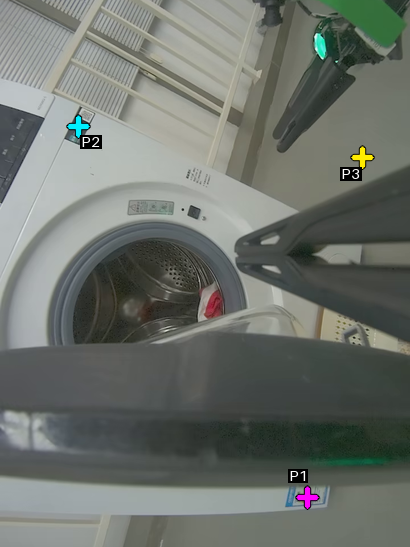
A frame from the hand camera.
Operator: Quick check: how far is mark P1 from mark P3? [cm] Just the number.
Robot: 87.1
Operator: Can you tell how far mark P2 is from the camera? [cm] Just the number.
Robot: 43.8
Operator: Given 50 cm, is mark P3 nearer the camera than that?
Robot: No.
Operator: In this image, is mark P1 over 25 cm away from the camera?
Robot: Yes.
